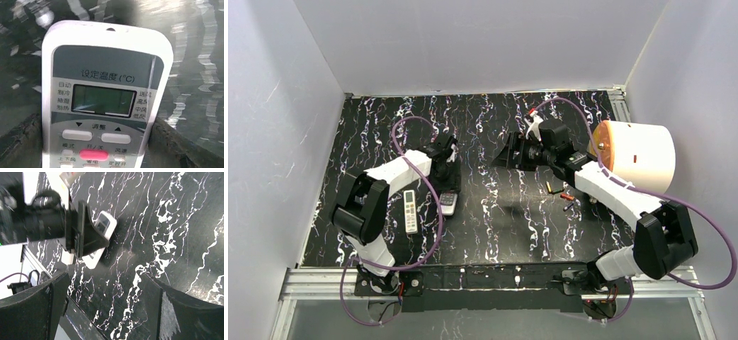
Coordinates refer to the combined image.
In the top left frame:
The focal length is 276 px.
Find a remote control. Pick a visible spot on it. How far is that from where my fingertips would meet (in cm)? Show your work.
Where the fingertips would meet: at (95, 119), depth ~ 14.9 cm
Remote control: at (106, 68), depth ~ 11.3 cm
Forward = object depth - fingertip depth = 11.3 - 14.9 = -3.6 cm
Right of the fingertips ~ 0.5 cm
Down from the fingertips ~ -2.5 cm
Straight-line distance = sqrt(forward**2 + right**2 + down**2) = sqrt((-3.6)**2 + 0.5**2 + (-2.5)**2) = 4.4 cm
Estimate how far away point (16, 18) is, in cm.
13.2
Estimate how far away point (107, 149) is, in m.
0.138
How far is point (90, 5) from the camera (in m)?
0.133
